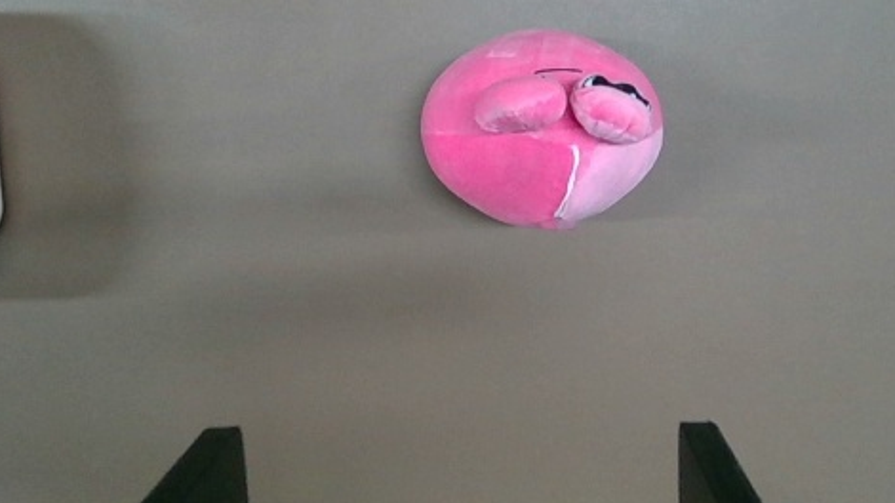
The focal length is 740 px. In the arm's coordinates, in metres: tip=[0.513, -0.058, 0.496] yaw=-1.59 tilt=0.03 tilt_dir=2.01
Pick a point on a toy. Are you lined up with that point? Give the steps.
Toy: at (541, 130)
Spot straight below the gripper: (503, 186)
Offset right in the image ~ 0.027 m
Offset up in the image ~ 0.043 m
Image right, in the arm's axes = (cos(yaw), sin(yaw)) = (cos(-1.59), sin(-1.59)) = (-0.019, -1.000)
Image up, in the arm's axes = (-sin(yaw), cos(yaw)) = (1.000, -0.019)
Move = offset right * image right + offset up * image up = 0.027 * (-0.019, -1.000) + 0.043 * (1.000, -0.019) = (0.042, -0.028) m
Target = tip + move = (0.513, -0.058) + (0.042, -0.028) = (0.555, -0.086) m
Length of the move = sqrt(0.042**2 + (-0.028)**2) = 0.050 m
Lined up (within 0.02 m)? 0.050 >= 0.02, so no
